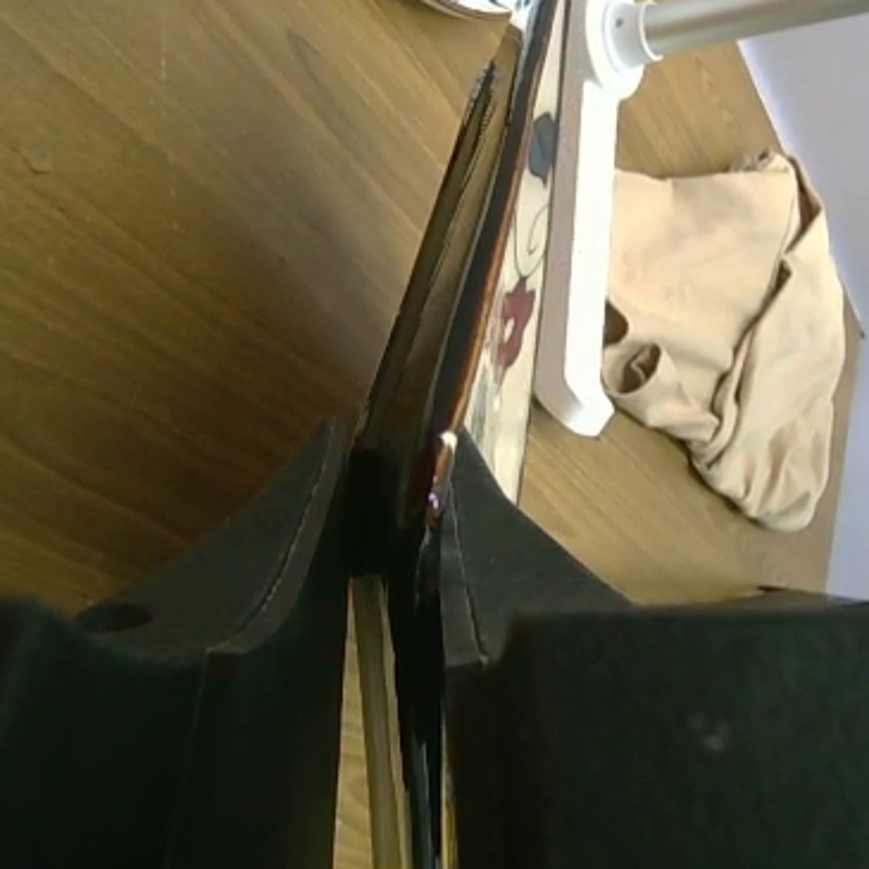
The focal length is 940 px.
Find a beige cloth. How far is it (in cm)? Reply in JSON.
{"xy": [727, 334], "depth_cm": 55.3}
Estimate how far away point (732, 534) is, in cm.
62.0
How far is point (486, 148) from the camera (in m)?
0.153
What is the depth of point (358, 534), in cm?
12.6
